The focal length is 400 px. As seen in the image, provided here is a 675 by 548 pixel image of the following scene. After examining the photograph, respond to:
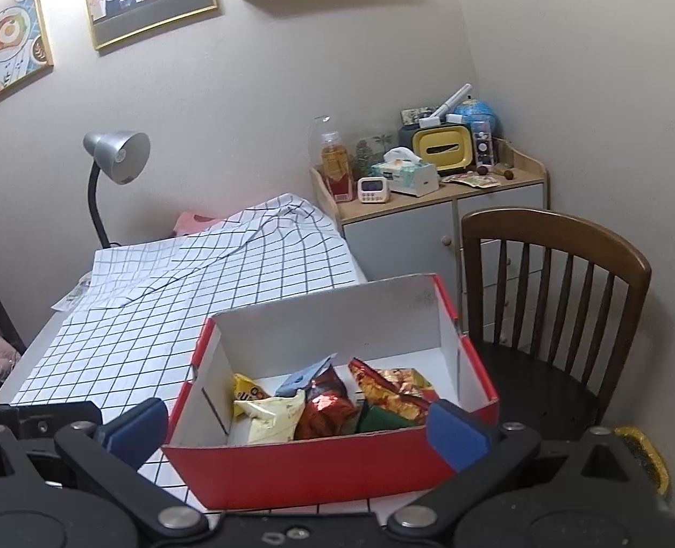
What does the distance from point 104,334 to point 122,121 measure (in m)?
0.693

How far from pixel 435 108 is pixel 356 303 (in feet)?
3.149

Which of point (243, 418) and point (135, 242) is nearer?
point (243, 418)

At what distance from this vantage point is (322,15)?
1.023 metres

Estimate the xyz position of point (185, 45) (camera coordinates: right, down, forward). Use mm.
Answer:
(-424, -685, 983)

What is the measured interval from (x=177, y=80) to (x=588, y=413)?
1353mm

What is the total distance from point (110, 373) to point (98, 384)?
0.101 ft

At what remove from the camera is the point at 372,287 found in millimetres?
465

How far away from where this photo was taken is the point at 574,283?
834mm

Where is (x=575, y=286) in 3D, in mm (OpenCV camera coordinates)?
(566, 16, 833)

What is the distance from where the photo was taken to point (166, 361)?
1.957ft

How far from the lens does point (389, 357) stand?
50.4 cm

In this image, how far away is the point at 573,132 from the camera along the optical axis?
32.34 inches

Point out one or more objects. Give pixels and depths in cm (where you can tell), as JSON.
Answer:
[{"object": "red cardboard box", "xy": [307, 473], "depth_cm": 30.0}, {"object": "wooden chair", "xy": [555, 287]}]

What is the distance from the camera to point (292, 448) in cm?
28.0

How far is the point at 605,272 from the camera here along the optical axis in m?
0.712

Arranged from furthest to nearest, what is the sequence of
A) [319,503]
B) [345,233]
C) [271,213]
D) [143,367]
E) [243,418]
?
1. [271,213]
2. [345,233]
3. [143,367]
4. [243,418]
5. [319,503]

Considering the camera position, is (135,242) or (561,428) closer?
(561,428)
